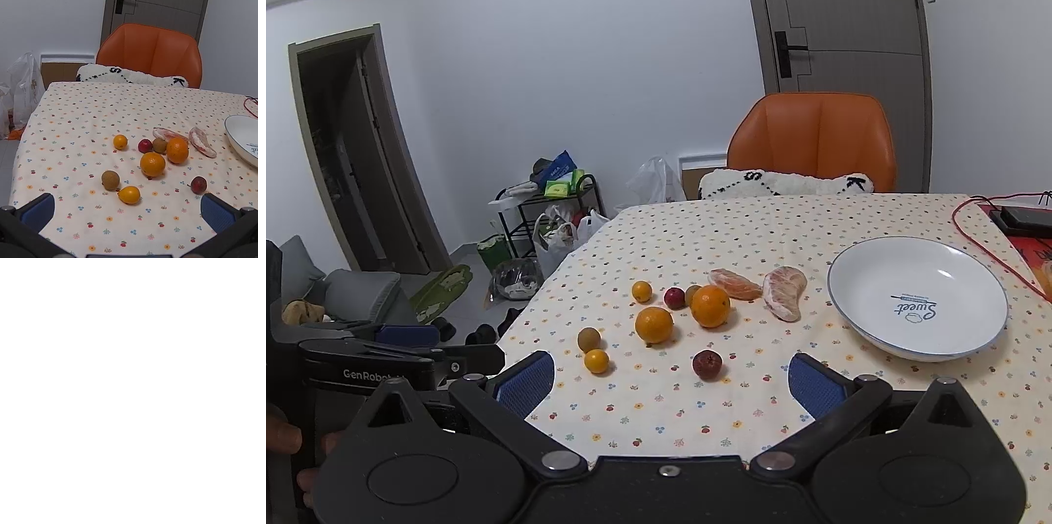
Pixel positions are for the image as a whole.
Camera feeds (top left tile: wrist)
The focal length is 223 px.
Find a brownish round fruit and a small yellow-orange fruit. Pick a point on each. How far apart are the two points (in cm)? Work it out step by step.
Brownish round fruit: at (110, 179), depth: about 30.3 cm
Small yellow-orange fruit: at (129, 194), depth: about 28.7 cm
Gap in the image plane: about 3.2 cm
Depth gap = 30.3 - 28.7 = 1.6 cm
Straight-line distance = sqrt(gap in the image plane^2 + depth gap^2) = sqrt(3.2^2 + 1.6^2) = 3.6 cm
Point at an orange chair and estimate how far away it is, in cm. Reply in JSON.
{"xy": [148, 55], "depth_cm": 98.3}
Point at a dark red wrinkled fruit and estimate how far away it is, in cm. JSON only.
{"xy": [199, 184], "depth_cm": 32.0}
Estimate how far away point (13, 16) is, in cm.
136.3
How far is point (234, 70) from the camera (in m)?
1.439
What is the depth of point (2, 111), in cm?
136.5
